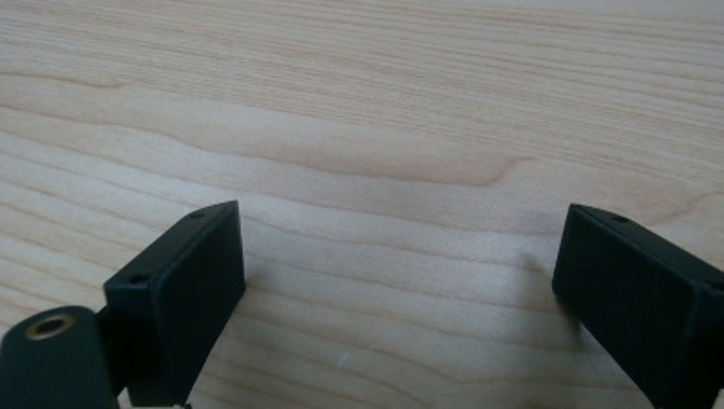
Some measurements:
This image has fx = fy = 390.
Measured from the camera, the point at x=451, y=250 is 4.1 inches away.
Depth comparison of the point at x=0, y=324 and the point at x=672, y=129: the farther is the point at x=672, y=129.
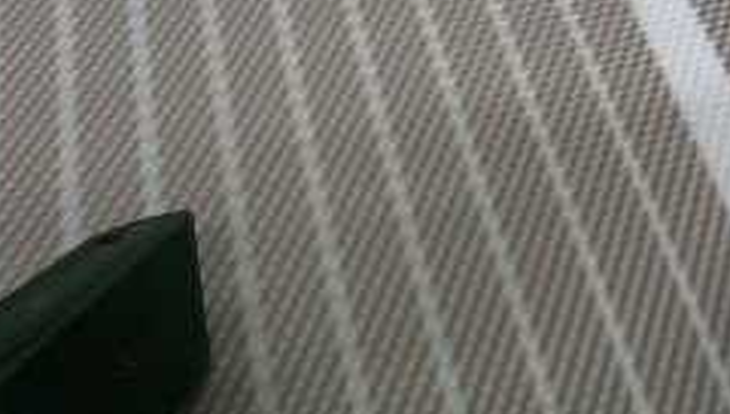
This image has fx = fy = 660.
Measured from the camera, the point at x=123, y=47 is 4.9 inches away.
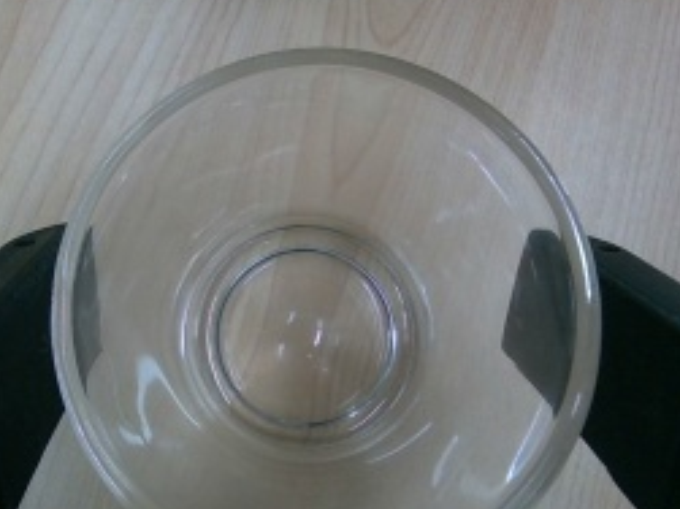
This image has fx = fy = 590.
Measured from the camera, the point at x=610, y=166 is 7.0 inches away.
